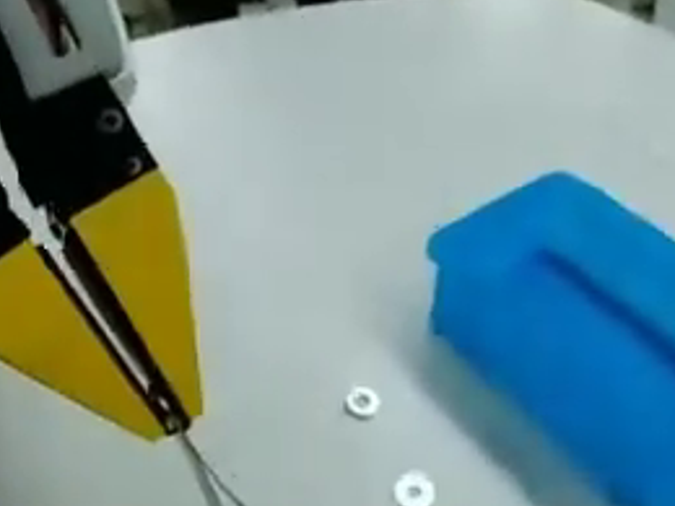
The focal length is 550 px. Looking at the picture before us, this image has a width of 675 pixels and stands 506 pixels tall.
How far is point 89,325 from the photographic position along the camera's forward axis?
0.089 m

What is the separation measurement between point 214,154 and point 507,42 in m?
0.458

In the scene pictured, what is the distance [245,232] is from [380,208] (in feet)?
0.292

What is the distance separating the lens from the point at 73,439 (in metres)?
0.211

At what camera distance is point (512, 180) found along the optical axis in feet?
1.280

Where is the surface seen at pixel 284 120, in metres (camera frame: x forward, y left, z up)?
(0.454, 0.043, 0.112)

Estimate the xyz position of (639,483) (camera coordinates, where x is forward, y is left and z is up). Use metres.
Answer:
(0.182, -0.125, -0.088)

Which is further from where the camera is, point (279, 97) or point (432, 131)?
point (279, 97)

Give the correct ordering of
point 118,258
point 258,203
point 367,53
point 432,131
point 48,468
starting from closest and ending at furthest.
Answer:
point 118,258 < point 48,468 < point 258,203 < point 432,131 < point 367,53

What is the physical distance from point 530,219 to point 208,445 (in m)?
0.206

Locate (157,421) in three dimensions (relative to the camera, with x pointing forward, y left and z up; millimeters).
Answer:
(96, 33, -32)

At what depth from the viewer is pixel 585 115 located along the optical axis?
496mm

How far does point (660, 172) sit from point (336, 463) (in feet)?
1.257

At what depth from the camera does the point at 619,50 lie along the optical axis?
69.8cm

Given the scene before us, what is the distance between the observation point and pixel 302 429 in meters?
0.226

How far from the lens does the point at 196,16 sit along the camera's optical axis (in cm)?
243.6

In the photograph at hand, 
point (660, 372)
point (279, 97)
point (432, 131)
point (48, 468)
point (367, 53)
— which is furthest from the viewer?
point (367, 53)

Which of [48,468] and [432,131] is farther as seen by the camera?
[432,131]

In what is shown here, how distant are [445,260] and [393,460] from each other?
8.8 centimetres

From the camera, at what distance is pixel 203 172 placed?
15.28 inches

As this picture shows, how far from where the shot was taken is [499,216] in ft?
0.901

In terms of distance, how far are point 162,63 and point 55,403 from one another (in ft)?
1.522
